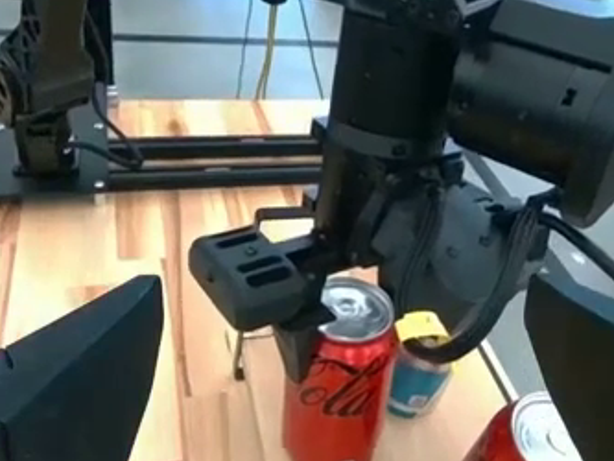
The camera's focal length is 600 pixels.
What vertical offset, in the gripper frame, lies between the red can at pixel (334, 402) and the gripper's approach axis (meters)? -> down 0.175
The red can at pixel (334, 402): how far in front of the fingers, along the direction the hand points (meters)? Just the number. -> 0.180
